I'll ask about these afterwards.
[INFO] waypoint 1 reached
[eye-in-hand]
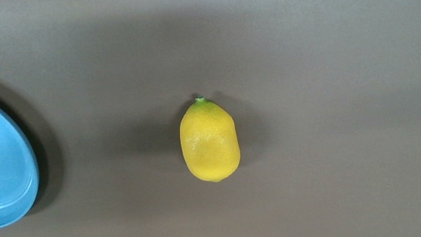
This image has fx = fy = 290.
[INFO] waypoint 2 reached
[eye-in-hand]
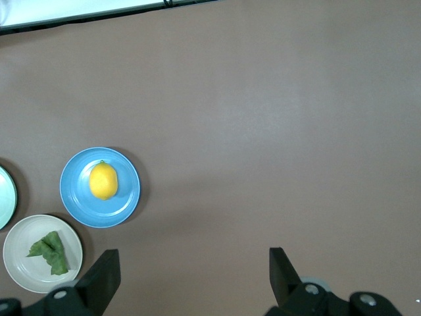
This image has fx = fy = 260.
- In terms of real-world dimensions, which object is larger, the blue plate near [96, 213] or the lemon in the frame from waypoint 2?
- the blue plate
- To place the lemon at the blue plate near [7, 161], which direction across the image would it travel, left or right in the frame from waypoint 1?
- left
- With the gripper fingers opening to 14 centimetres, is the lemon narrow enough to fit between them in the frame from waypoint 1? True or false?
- true
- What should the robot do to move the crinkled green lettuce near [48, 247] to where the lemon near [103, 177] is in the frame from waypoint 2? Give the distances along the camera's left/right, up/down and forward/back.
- 16.2 centimetres right, then 17.9 centimetres up, then 5.7 centimetres back
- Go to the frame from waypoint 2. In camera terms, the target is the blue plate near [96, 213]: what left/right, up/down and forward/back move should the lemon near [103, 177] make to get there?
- 4.1 centimetres left, then 9.5 centimetres down, then 5.9 centimetres forward
